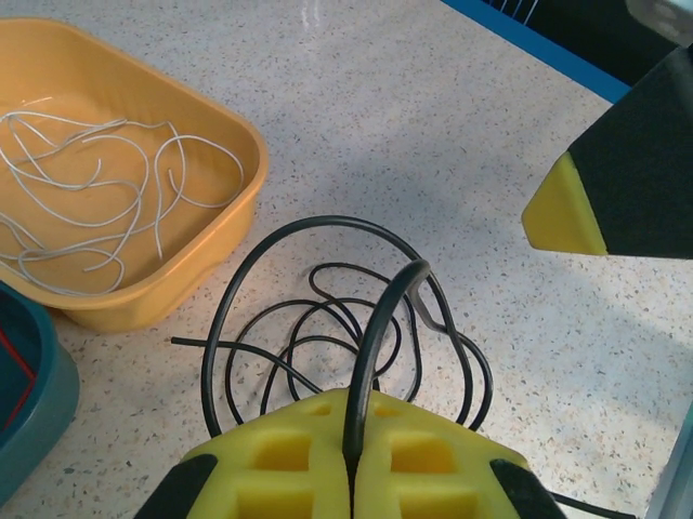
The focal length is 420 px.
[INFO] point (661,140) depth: 11.2cm
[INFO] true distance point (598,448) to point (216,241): 26.9cm
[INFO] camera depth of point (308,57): 43.0cm
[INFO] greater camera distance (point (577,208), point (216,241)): point (216,241)
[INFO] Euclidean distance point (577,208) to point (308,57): 37.3cm
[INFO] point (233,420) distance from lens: 24.4cm
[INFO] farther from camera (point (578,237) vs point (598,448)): point (598,448)
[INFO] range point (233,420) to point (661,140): 23.7cm
